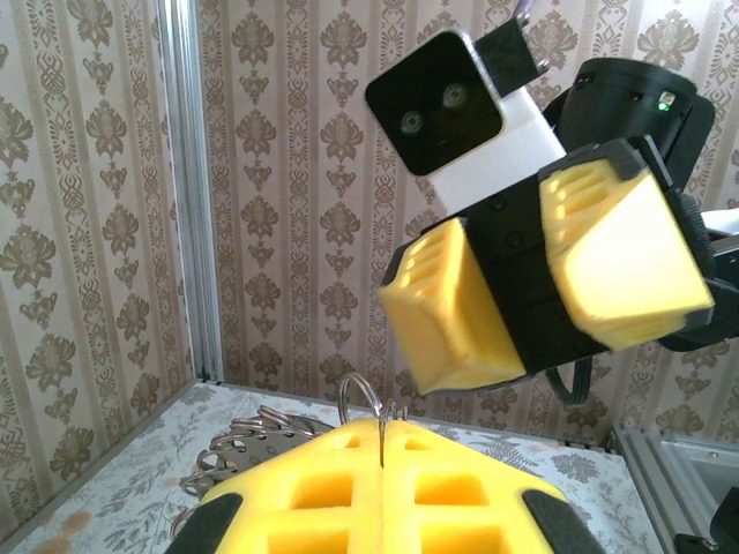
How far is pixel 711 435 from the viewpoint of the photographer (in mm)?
700

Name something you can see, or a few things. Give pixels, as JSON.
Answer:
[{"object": "thin wire", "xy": [380, 436]}]

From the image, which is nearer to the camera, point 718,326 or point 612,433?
point 718,326

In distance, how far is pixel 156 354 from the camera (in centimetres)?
73.9

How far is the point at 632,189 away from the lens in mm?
98

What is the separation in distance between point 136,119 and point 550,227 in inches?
27.05

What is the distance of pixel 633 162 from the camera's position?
0.112 meters

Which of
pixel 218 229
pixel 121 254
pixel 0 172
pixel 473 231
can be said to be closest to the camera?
pixel 473 231

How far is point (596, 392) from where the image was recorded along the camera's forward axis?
721 millimetres

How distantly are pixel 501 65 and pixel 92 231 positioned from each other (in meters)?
0.597

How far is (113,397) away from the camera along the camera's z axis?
2.151 ft

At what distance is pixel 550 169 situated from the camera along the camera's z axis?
14.8cm

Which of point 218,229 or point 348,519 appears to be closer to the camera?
point 348,519

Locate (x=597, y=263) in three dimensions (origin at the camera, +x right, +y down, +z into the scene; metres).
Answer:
(0.044, -0.003, 0.089)

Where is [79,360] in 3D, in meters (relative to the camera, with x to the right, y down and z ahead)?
(-0.389, 0.110, 0.588)

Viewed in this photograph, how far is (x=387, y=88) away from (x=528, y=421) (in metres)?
0.723

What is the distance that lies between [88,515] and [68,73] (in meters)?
0.523

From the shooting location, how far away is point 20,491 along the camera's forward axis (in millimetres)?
526
